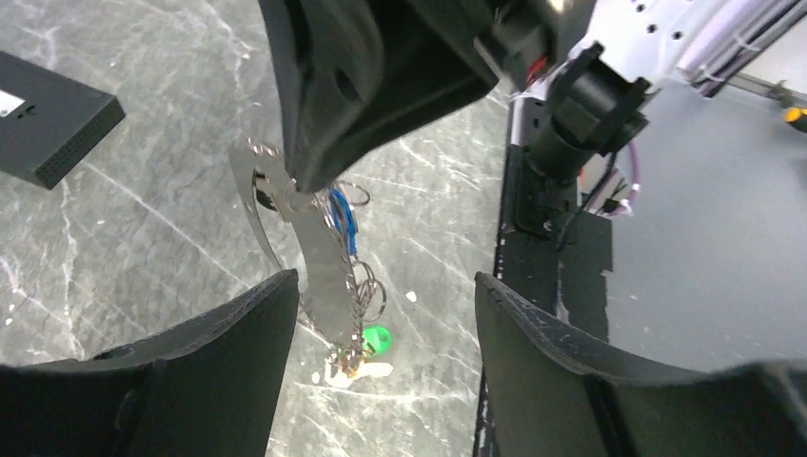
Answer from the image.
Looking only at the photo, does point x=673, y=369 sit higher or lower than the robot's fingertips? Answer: lower
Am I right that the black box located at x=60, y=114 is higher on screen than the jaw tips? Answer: yes
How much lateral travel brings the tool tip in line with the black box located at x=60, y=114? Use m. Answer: 0.298 m left
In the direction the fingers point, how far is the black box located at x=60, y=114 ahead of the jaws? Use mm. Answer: 223 mm
